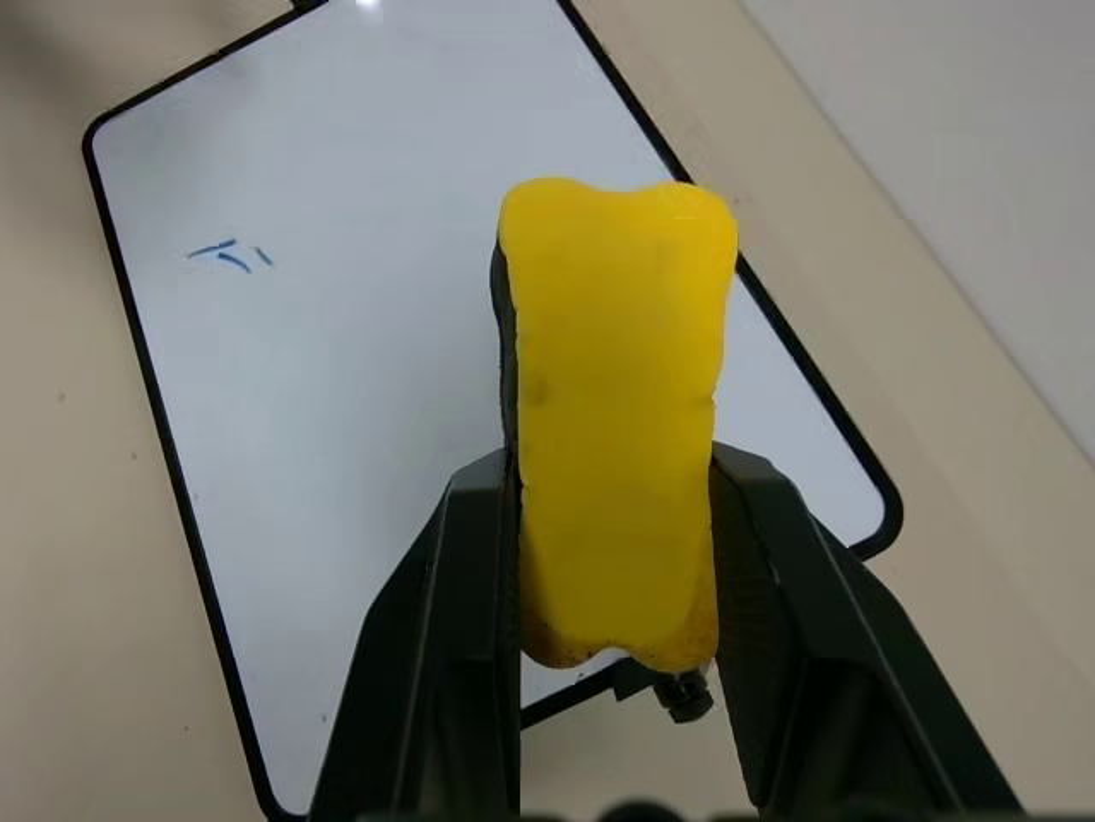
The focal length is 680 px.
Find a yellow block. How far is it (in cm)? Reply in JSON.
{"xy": [618, 274], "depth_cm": 9.0}
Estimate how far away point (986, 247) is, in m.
0.230
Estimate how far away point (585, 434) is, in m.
0.085
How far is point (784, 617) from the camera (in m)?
0.065
